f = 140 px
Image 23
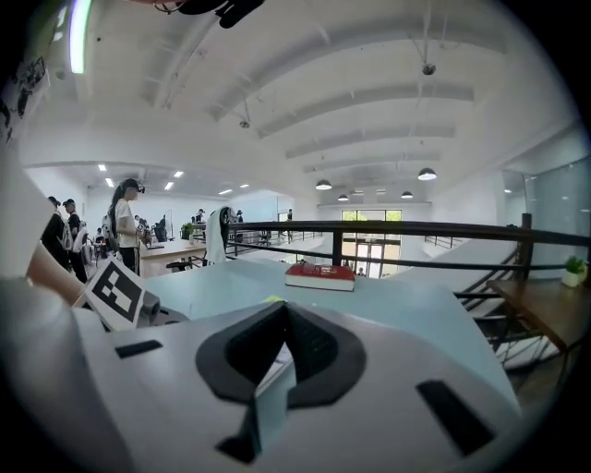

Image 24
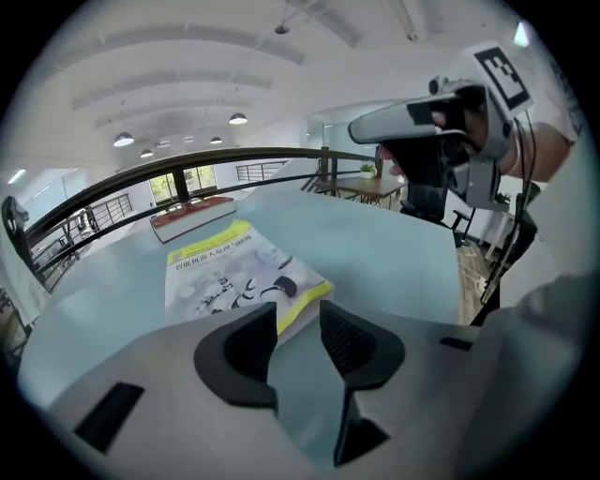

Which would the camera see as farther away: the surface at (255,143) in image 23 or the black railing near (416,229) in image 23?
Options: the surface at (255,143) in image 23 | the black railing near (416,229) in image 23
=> the surface at (255,143) in image 23
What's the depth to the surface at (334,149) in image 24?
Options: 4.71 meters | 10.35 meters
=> 4.71 meters
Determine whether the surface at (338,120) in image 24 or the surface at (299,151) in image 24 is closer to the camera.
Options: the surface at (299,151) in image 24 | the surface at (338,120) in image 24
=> the surface at (299,151) in image 24
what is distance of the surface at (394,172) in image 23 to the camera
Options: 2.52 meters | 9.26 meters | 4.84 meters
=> 4.84 meters
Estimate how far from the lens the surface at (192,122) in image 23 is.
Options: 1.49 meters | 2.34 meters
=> 2.34 meters
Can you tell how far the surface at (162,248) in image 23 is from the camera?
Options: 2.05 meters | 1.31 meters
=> 1.31 meters
